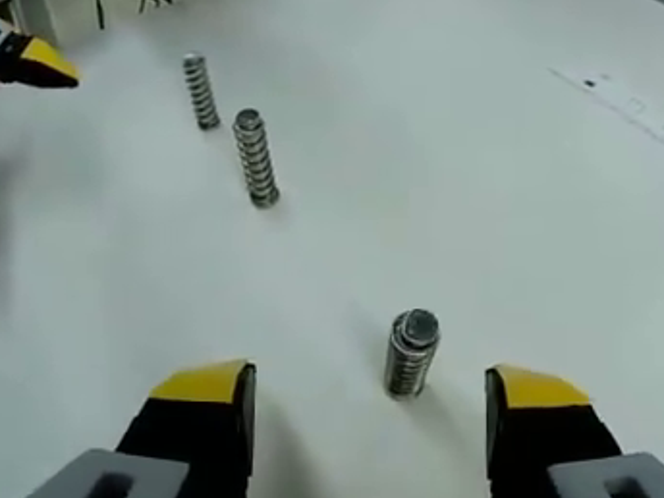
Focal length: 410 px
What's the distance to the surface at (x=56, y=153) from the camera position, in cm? 27.8 cm
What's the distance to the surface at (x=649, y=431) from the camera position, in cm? 13.3 cm
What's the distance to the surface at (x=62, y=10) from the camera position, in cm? 277.8 cm
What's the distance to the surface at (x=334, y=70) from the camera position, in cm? 32.2 cm
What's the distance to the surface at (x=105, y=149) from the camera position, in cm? 27.5 cm
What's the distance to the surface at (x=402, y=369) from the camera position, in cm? 13.8 cm
